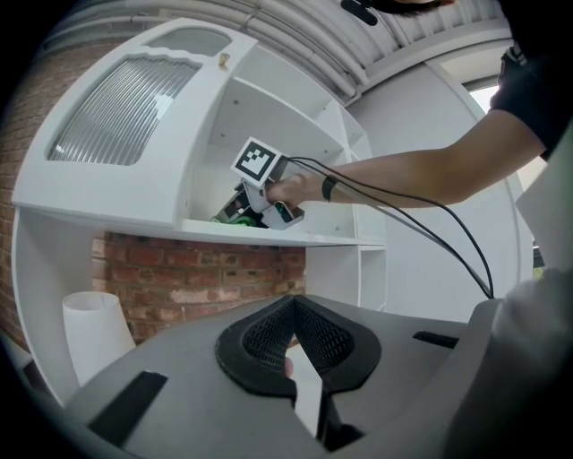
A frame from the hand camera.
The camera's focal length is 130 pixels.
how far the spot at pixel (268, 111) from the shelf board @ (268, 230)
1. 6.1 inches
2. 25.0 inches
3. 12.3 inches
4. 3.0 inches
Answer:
3. 12.3 inches
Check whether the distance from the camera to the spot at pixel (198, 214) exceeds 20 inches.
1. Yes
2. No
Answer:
2. No
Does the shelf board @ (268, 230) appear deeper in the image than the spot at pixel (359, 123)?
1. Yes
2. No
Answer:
2. No
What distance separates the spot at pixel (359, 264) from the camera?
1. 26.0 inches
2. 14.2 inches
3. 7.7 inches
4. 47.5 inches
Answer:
2. 14.2 inches
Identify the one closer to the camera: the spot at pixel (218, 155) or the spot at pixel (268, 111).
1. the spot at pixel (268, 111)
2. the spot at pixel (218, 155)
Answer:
1. the spot at pixel (268, 111)
